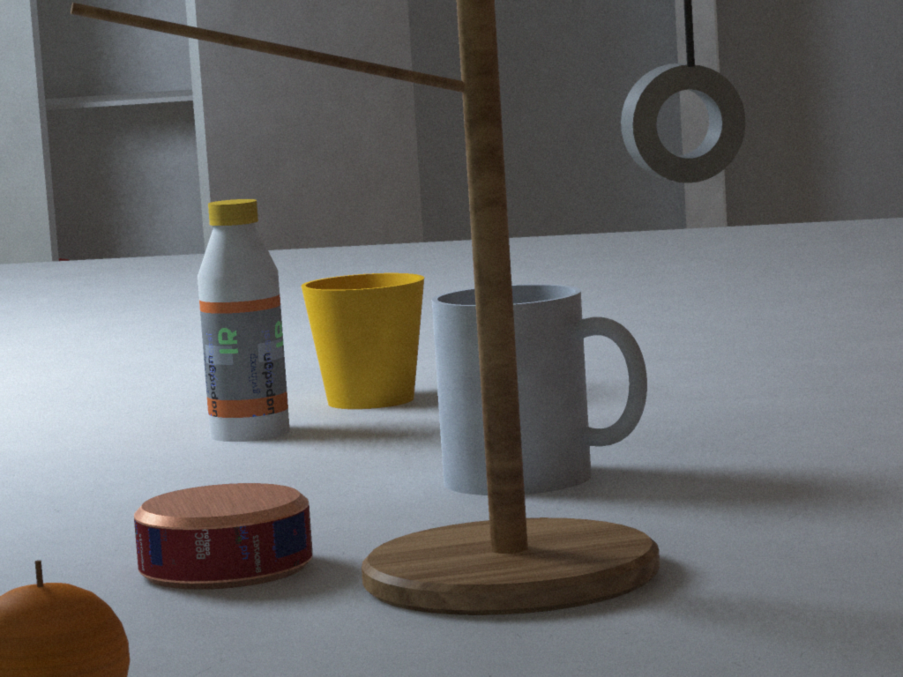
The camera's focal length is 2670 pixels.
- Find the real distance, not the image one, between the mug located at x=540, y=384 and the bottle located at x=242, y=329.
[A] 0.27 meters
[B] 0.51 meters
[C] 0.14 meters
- [A]
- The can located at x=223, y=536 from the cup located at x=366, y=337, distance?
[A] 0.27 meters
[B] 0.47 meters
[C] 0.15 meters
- [B]
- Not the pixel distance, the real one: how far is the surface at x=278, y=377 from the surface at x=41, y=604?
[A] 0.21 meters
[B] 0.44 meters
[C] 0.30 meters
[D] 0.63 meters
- [D]
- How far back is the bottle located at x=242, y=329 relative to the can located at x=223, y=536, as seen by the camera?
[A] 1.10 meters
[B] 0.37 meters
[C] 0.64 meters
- [B]
